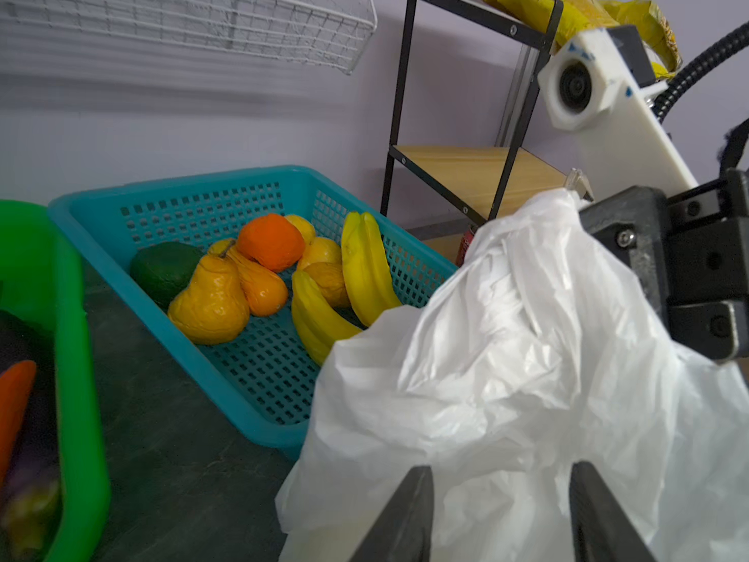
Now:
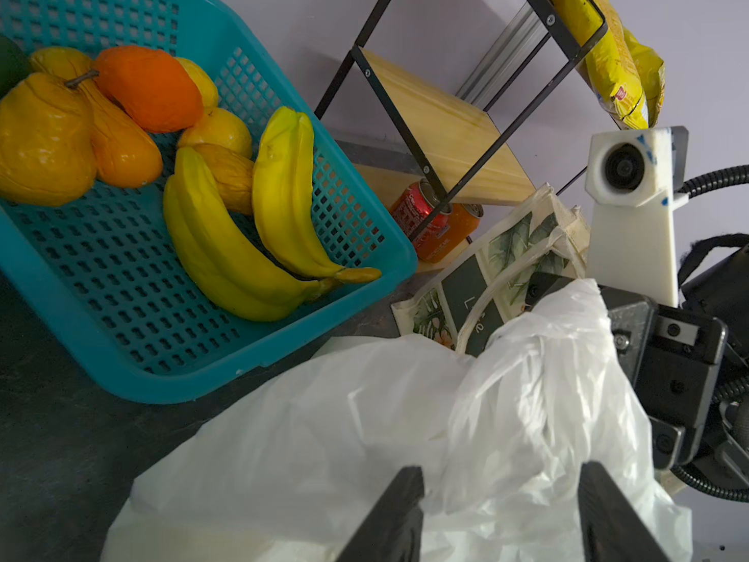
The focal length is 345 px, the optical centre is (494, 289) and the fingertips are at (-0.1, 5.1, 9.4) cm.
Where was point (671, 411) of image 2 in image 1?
[717, 288]
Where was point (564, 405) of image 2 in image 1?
[534, 287]
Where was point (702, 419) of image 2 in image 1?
out of view
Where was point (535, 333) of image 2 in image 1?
[494, 235]
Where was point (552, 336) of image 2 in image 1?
[508, 230]
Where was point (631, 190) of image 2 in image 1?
[588, 100]
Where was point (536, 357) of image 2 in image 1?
[500, 255]
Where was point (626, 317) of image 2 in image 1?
[618, 210]
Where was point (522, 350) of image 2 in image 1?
[483, 254]
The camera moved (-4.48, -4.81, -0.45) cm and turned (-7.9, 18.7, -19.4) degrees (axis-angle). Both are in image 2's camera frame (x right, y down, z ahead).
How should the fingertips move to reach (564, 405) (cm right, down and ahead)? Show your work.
Same point in image 1: (534, 287)
Lens distortion: small
Without the rotation = (534, 287) rotated by (7.9, -18.7, 19.4) degrees = (429, 234)
Disparity in y = 234 - 405 = -171 px
Pixels from centre = 234 - 289 = -55 px
Depth = (focal length * move down - pixels from centre * move ahead) / disparity = (345 * (-4.81) - (-55) * (-0.45)) / (-171) = (-1659.45 - 24.75) / (-171) = -1684.2 / (-171) = 9.8 cm
Right of the camera ≈ 2.0 cm
Down from the camera ≈ 3.1 cm
From the fingertips = (right, down, depth) - fingertips = (2.0, 3.1, 9.8) - (-0.1, 5.1, 9.4) = (2.1, -2.0, 0.4) cm
Between the fingers? maybe
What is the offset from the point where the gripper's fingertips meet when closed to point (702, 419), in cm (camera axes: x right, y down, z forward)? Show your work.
Same point in image 1: out of view, so can't triangulate
Depth ≈ 15.5 cm
Right of the camera ≈ 9.4 cm
Down from the camera ≈ 5.5 cm
From the fingertips = (right, down, depth) - fingertips = (9.4, 5.5, 15.5) - (-0.1, 5.1, 9.4) = (9.5, 0.4, 6.1) cm
Between the fingers? no
